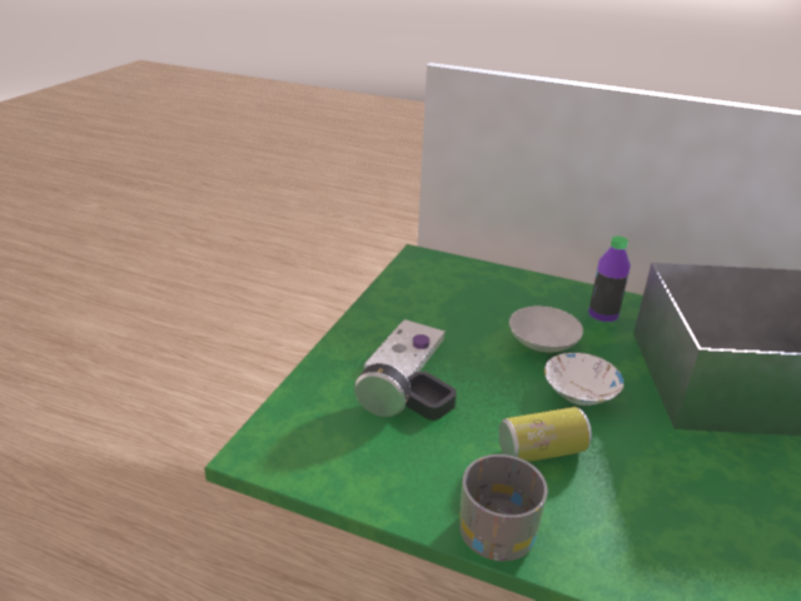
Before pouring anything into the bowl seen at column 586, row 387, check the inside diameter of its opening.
122 mm
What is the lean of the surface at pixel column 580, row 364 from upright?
41°
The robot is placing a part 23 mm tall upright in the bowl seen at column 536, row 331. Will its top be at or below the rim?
Yes
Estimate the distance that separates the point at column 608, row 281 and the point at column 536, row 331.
167 mm
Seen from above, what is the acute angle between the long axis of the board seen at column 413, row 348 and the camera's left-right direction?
64°
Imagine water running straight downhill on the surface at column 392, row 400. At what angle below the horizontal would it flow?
90°
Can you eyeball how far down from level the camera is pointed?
32°
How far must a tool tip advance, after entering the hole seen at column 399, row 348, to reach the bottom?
15 mm
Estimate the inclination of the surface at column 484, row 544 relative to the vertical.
2°
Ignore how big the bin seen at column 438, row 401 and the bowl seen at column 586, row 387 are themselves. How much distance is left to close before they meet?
152 mm
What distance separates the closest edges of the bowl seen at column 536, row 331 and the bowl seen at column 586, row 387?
21 mm
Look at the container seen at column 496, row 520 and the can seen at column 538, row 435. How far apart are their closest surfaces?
55 mm
